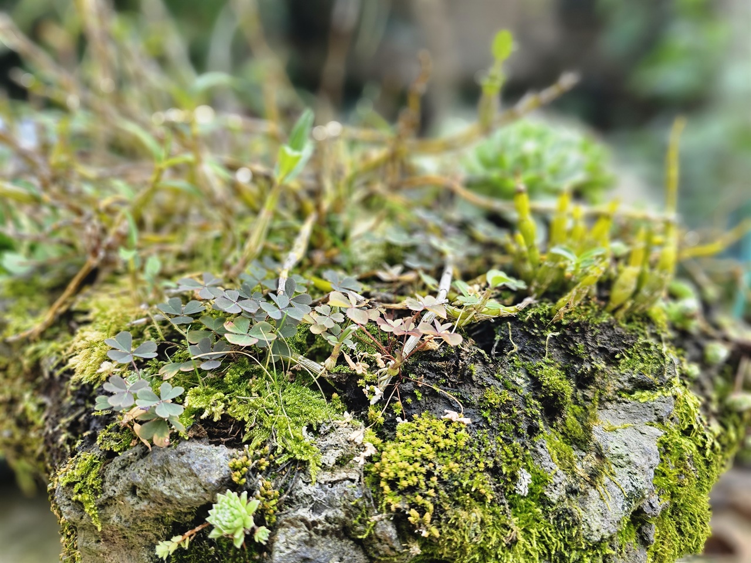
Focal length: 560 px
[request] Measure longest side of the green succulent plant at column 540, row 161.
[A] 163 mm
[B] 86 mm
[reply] B
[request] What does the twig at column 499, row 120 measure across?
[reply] 6 mm
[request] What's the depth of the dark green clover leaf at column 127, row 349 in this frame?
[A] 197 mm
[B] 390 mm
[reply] A
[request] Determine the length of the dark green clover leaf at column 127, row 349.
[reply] 18 mm
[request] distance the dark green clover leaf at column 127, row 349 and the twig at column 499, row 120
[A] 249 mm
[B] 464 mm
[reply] A
